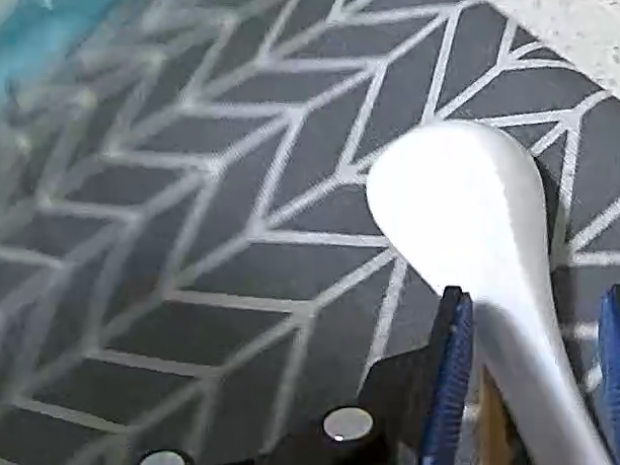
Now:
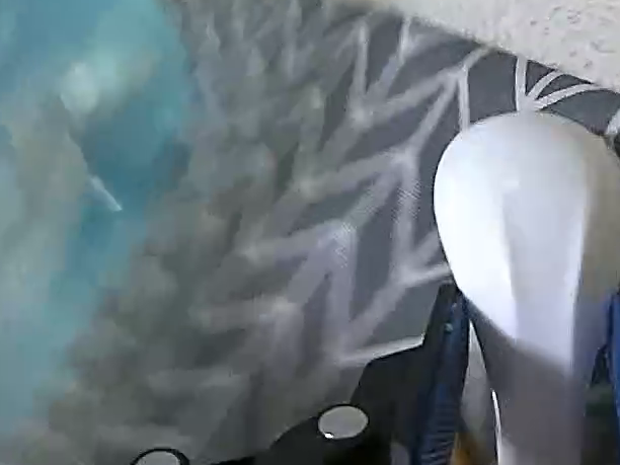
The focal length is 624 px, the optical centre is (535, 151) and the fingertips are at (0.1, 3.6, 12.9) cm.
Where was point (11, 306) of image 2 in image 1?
out of view
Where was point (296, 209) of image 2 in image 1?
[245, 74]
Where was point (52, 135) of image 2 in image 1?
out of view
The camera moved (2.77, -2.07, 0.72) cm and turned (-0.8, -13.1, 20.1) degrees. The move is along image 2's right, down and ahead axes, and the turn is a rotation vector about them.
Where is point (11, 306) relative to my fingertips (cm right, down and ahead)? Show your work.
In image 1: out of view, so can't triangulate
Estimated depth ≈ 20.2 cm
Right of the camera ≈ -23.9 cm
Down from the camera ≈ 7.1 cm
Offset = (right, down, depth) − fingertips = (-23.9, 7.1, 20.2) − (0.1, 3.6, 12.9) = (-24.0, 3.5, 7.3) cm
If I closed now, would that point be between the fingertips? no
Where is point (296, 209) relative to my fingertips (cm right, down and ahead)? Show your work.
In image 1: (245, 74)
Lens distortion: too large to triangulate
Estimated depth ≈ 20.0 cm
Right of the camera ≈ -8.1 cm
Down from the camera ≈ 2.0 cm
Offset = (right, down, depth) − fingertips = (-8.1, 2.0, 20.0) − (0.1, 3.6, 12.9) = (-8.2, -1.6, 7.1) cm
If I closed now, would that point be between the fingertips? no
